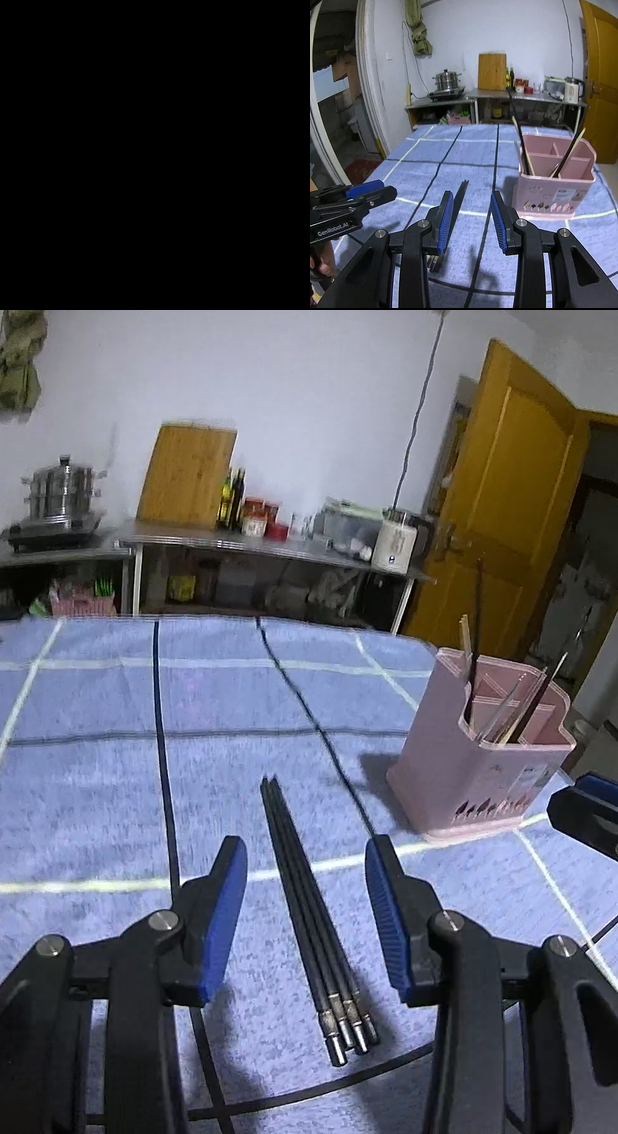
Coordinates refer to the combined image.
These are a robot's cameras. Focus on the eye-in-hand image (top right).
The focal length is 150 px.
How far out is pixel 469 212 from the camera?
11.36 inches

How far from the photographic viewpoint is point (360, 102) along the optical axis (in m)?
1.439

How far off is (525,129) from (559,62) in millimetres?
1352

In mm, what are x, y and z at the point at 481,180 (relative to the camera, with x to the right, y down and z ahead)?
(43, 66, 365)

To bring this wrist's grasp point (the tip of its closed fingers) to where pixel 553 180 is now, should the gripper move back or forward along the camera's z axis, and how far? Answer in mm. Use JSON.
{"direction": "forward", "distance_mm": 65}

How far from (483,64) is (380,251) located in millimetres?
1723

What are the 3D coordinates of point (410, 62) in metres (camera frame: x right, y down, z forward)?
(-0.609, -1.029, 1.334)

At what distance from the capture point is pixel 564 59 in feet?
3.550

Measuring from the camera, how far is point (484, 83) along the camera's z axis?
4.912 ft

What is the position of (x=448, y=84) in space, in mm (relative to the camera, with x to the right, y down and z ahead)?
(-158, -701, 1338)

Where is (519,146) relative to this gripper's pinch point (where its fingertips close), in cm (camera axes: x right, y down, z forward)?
(8.6, -5.5, 10.4)

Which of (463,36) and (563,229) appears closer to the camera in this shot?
(563,229)

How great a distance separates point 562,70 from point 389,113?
1894 millimetres

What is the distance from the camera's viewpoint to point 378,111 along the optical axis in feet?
3.730

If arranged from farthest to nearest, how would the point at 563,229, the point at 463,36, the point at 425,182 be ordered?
the point at 463,36 → the point at 425,182 → the point at 563,229

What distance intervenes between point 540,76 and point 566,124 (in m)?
0.624

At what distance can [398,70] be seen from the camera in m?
1.196

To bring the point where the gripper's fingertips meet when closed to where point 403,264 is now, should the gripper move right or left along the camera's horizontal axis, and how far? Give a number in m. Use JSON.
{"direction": "left", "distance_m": 0.034}

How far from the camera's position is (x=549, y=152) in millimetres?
266

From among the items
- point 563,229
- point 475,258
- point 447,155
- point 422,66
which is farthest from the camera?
point 422,66

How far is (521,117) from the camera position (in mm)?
1506

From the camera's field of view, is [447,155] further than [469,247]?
Yes

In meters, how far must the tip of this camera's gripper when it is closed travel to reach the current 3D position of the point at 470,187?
0.223

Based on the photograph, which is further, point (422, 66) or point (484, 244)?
point (422, 66)

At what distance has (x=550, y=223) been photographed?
0.751ft

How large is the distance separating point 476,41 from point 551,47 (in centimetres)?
84.9

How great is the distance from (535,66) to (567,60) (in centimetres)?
42.3
